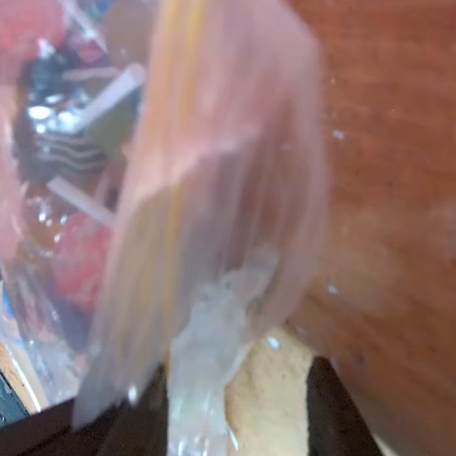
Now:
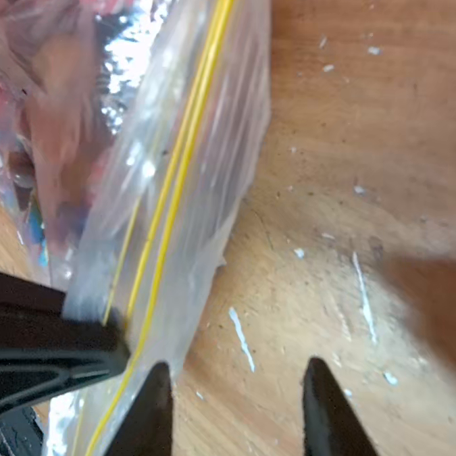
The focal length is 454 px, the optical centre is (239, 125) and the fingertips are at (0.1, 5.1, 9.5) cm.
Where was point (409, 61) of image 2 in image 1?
[380, 154]
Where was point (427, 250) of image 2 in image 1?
[414, 373]
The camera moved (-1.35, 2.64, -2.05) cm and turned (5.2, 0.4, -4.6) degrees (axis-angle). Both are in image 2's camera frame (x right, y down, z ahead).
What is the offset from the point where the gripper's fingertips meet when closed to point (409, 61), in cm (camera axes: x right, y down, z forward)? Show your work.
Same point in image 1: (380, 154)
Lens distortion: small
With the camera's turn undone = (380, 154) rotated by (-5.2, -0.4, 4.6) degrees = (374, 207)
Disparity in y = 207 - 61 = 146 px
Pixels from centre = 207 - 125 = 82 px
Depth = (focal length * move down - pixels from centre * move ahead) / disparity = (454 * 2.64 - 82 * (-2.05)) / 146 = (1198.56 - (-168.1)) / 146 = 1366.66 / 146 = 9.4 cm
Right of the camera = (x - centre x) * depth / focal length = (409 - 239) * 9.4 / 454 = 3.5 cm
Down from the camera = (y - centre y) * depth / focal length = (61 - 125) * 9.4 / 454 = -1.3 cm
From the fingertips = (right, down, depth) - fingertips = (3.5, -1.3, 9.4) - (0.1, 5.1, 9.5) = (3.4, -6.4, -0.1) cm
Between the fingers? no
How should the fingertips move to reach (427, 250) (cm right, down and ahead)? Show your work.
Same point in image 1: (414, 373)
Lens distortion: small
With the camera's turn undone = (414, 373) rotated by (-5.2, -0.4, 4.6) degrees = (397, 443)
Disparity in y = 443 - 250 = 193 px
Pixels from centre = 443 - 125 = 318 px
Depth = (focal length * move down - pixels from centre * move ahead) / disparity = (454 * 2.64 - 318 * (-2.05)) / 193 = (1198.56 - (-651.9)) / 193 = 1850.46 / 193 = 9.6 cm
Right of the camera = (x - centre x) * depth / focal length = (427 - 239) * 9.6 / 454 = 4.0 cm
Down from the camera = (y - centre y) * depth / focal length = (250 - 125) * 9.6 / 454 = 2.6 cm
From the fingertips = (right, down, depth) - fingertips = (4.0, 2.6, 9.6) - (0.1, 5.1, 9.5) = (3.9, -2.5, 0.1) cm
Between the fingers? no
